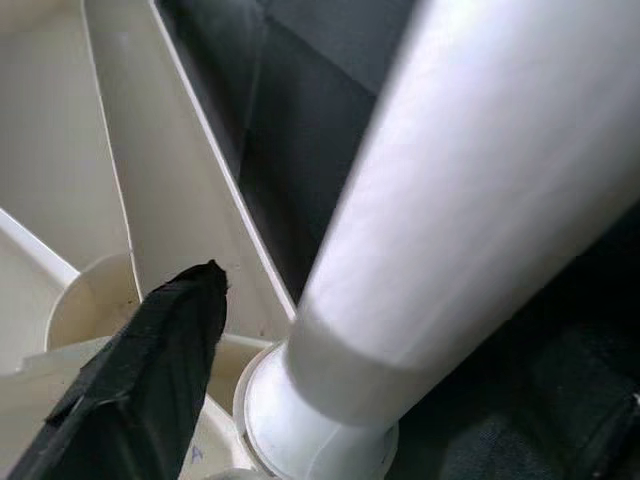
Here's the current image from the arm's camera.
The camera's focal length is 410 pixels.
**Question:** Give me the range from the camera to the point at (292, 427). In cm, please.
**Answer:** I'd estimate 9.6 cm.

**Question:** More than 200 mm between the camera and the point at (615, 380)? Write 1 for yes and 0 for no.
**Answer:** 0

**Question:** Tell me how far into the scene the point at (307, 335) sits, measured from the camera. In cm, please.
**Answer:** Roughly 8.9 cm.

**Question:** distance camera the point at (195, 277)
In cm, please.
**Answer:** Its depth is about 9.1 cm.

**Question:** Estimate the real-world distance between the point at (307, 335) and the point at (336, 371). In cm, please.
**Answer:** The distance is about 1.1 cm.

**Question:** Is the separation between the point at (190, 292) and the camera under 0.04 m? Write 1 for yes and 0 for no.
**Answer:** 0

